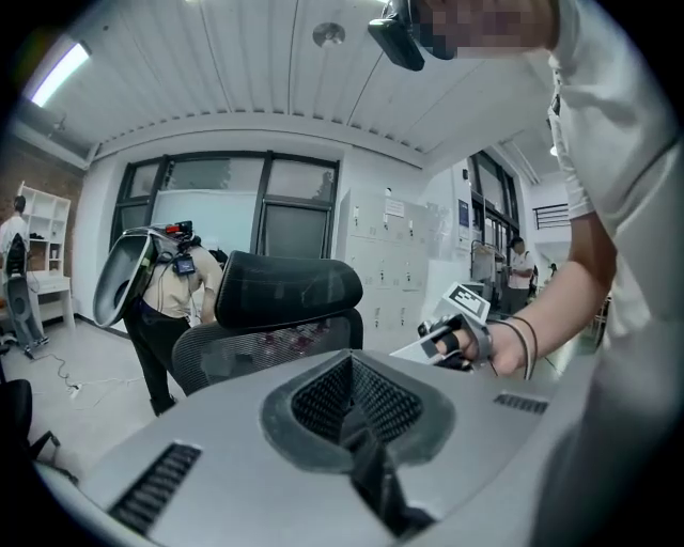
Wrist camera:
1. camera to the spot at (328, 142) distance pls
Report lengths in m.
1.68
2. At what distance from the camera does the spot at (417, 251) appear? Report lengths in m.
1.56
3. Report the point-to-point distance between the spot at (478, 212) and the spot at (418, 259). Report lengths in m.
3.02
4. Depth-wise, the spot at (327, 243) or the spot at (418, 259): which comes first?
spot at (418, 259)
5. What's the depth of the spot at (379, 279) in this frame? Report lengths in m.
1.46
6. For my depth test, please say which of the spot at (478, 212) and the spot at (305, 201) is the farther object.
spot at (478, 212)
